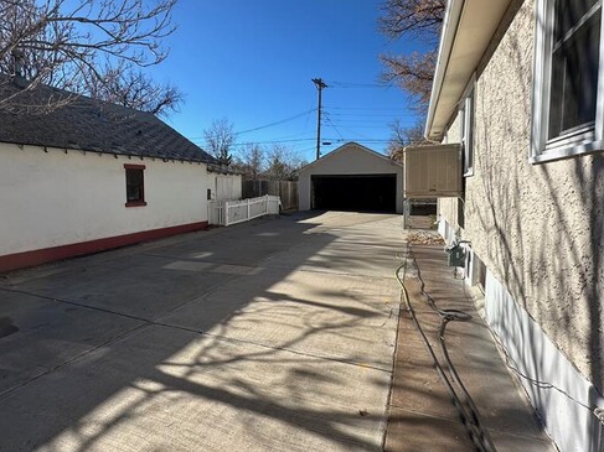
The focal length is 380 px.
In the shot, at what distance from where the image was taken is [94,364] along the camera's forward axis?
3.45 metres

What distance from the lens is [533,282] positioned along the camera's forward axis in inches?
114

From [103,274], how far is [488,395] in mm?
6556

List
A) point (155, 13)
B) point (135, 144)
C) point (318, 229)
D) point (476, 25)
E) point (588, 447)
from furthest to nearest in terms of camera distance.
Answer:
point (318, 229)
point (135, 144)
point (155, 13)
point (476, 25)
point (588, 447)

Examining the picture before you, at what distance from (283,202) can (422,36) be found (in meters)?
12.1

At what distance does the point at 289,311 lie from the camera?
195 inches

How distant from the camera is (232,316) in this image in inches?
187

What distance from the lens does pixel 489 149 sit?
14.9 ft

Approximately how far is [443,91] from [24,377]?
7.38 meters

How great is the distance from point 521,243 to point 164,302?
436 cm

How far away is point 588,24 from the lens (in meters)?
2.25

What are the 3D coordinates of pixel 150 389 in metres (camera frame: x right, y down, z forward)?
(-1.25, 1.34, 3.06)

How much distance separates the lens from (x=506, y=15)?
400cm

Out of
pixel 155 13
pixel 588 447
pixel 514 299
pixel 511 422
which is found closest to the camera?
pixel 588 447

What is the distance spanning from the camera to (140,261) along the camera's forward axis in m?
8.14

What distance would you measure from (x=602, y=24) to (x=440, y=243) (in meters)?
8.90

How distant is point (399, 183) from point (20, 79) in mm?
18199

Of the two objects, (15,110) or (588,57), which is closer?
(588,57)

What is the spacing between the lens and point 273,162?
37.8m

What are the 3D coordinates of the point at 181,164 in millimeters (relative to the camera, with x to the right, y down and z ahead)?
(-4321, -2222, 13038)

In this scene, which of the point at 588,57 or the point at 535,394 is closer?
the point at 588,57

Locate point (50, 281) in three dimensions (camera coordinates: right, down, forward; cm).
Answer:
(-456, 100, 652)

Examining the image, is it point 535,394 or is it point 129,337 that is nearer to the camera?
point 535,394
